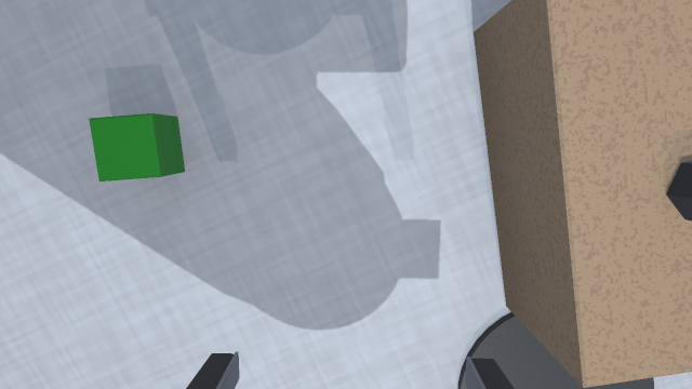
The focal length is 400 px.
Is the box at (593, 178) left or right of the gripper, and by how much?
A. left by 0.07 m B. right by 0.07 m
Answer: B
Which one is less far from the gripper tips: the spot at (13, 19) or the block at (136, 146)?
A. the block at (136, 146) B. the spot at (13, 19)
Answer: A
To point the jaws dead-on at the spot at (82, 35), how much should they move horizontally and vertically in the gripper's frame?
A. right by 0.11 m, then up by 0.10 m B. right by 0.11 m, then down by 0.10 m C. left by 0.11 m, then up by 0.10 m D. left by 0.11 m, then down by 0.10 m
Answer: C
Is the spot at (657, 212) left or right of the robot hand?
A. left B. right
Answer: B
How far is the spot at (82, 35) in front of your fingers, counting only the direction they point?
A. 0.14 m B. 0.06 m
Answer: B
